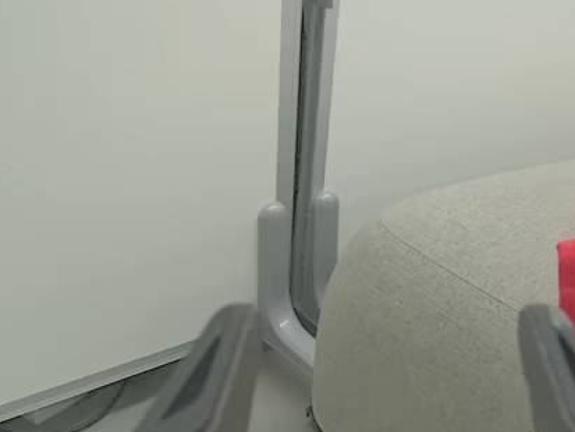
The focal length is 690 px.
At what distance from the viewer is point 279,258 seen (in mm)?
883

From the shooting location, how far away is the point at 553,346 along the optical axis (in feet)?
0.278

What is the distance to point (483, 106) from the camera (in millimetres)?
988

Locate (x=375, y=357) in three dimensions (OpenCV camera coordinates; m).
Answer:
(0.073, 0.117, 0.557)

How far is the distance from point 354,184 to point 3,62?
438 mm

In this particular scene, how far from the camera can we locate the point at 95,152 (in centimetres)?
71.1

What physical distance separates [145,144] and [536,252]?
0.422 m

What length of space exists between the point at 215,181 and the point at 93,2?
224 millimetres

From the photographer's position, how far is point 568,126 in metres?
1.123

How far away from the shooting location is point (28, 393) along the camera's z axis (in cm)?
76.7

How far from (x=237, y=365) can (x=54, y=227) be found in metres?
0.663

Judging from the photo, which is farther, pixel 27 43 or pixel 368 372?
pixel 27 43

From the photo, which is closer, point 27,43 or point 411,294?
point 411,294

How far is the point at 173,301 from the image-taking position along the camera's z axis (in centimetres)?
82.9

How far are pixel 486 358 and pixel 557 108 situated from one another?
0.756 m

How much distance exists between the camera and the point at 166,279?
0.810 meters

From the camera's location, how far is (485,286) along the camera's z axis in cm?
48.0

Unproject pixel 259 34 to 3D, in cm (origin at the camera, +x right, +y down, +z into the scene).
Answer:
(-2.6, -19.5, 76.2)

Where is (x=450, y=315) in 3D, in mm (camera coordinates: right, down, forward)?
(120, 72, 488)

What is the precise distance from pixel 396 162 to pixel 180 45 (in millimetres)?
350
